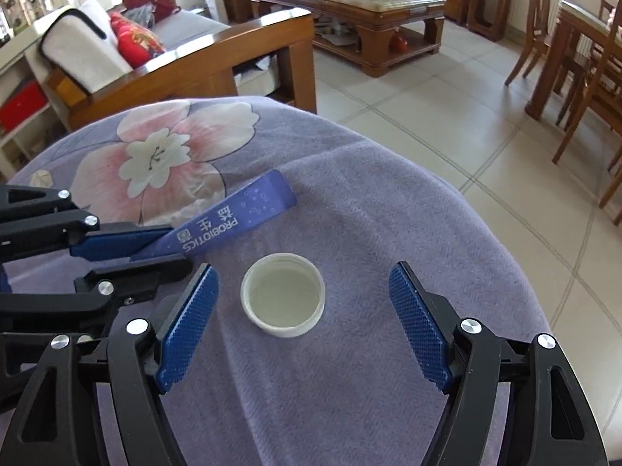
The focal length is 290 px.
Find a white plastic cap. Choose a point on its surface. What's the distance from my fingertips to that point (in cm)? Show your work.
Where the fingertips would meet: at (303, 278), depth ≈ 12.9 cm
White plastic cap: at (283, 295), depth ≈ 12.5 cm
Forward = object depth - fingertip depth = 12.5 - 12.9 = -0.4 cm
Right of the fingertips ≈ -0.9 cm
Down from the fingertips ≈ 0.7 cm
Straight-line distance = sqrt(forward^2 + right^2 + down^2) = sqrt((-0.4)^2 + (-0.9)^2 + 0.7^2) = 1.2 cm
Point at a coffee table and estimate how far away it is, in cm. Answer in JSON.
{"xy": [355, 2], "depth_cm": 132.9}
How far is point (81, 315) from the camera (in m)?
0.078
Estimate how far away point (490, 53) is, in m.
1.844
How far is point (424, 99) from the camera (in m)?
1.426
